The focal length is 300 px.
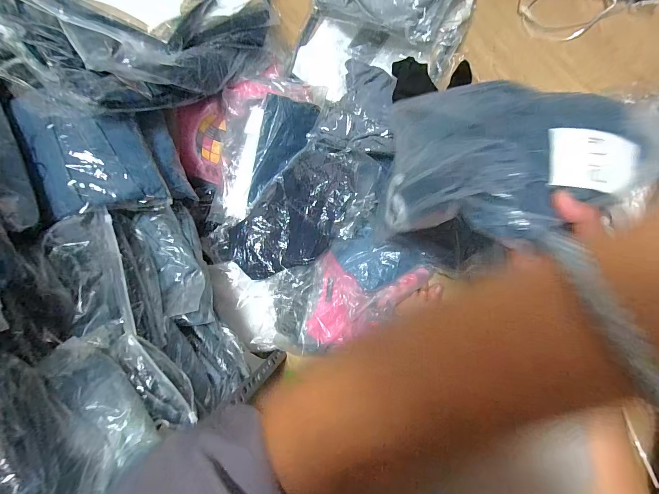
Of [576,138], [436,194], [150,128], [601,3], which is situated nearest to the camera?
[576,138]

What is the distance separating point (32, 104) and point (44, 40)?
0.11 m

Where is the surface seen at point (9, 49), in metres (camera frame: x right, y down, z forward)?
(-0.439, -0.272, 0.417)

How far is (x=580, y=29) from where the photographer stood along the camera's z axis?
0.59 m

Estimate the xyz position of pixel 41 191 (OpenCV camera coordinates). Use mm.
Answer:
(-381, -74, 402)

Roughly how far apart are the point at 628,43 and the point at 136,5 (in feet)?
2.95

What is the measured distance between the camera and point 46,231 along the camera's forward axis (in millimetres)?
386

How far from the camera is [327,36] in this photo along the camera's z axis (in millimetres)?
626

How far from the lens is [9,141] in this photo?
400 millimetres

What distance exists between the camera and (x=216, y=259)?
1.866ft

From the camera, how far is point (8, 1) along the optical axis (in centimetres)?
46.5

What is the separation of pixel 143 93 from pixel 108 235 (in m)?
0.23

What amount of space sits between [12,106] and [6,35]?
10.4cm

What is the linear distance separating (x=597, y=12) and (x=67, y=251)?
0.98 metres

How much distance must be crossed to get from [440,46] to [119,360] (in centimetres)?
74.6

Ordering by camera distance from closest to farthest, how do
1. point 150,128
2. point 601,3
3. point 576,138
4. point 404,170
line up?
point 576,138, point 404,170, point 150,128, point 601,3

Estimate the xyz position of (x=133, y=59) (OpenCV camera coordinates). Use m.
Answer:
(-0.257, -0.246, 0.399)

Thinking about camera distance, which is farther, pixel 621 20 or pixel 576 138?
pixel 621 20

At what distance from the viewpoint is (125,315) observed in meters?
0.38

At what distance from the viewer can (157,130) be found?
50.7cm

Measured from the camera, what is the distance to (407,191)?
40.5 cm

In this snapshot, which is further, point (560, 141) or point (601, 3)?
point (601, 3)
